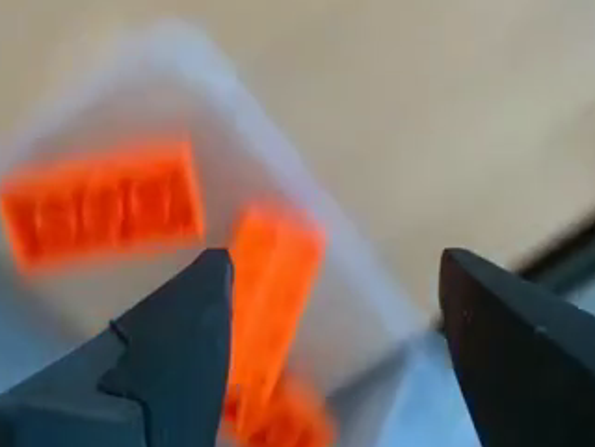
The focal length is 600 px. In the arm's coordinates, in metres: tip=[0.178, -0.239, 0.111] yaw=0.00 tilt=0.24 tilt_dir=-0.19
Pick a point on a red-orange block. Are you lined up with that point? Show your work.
Red-orange block: at (99, 205)
Going straight down, the gripper lands at: (219, 99)
Gap right in the picture ≈ -0.045 m
Gap up in the picture ≈ -0.024 m
Picture right, in the arm's axes = (cos(yaw), sin(yaw)) = (cos(0.00), sin(0.00)) = (1.000, 0.000)
Picture up, in the arm's axes = (-sin(yaw), cos(yaw)) = (0.000, 1.000)
Move = gap right × picture right + gap up × picture up = -0.045 × (1.000, 0.000) + (-0.024) × (0.000, 1.000) = (-0.045, -0.024) m
Target = tip + move = (0.178, -0.239) + (-0.045, -0.024) = (0.133, -0.263) m
Length of the move = √((-0.045)² + (-0.024)²) = 0.051 m
Lined up (within 0.02 m)? 0.051 ≥ 0.02, so no
